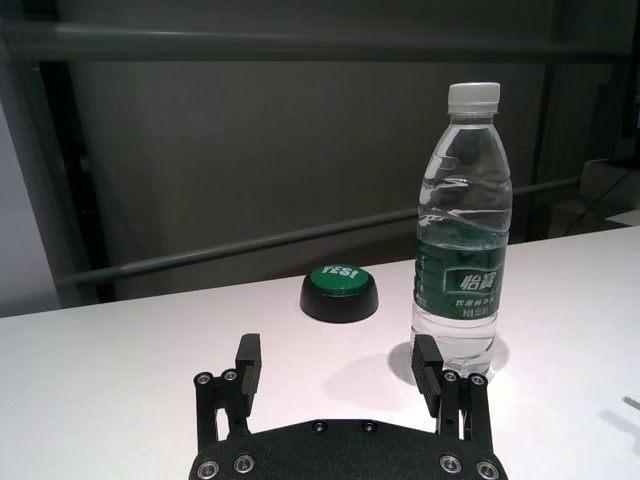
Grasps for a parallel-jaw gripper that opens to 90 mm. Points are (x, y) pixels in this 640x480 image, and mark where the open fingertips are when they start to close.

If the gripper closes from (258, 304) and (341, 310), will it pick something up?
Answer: No

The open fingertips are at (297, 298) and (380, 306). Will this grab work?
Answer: Yes

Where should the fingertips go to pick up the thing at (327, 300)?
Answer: [[298, 298], [381, 298]]

